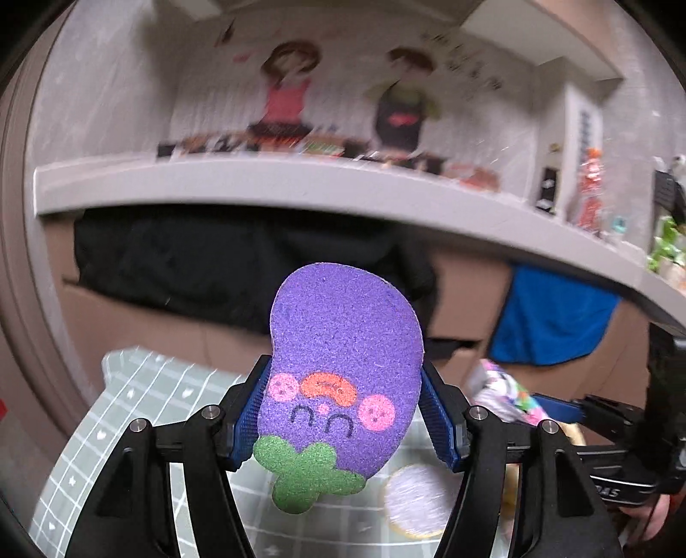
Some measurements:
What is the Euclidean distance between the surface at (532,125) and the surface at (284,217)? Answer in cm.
approx. 103.9 centimeters
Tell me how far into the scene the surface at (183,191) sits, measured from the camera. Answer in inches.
approx. 10.4 inches
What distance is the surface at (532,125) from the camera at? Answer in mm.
approx. 675 millimeters
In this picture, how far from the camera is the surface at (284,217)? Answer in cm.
approx. 30.0 centimeters
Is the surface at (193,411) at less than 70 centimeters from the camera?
yes
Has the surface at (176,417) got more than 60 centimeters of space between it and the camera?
no
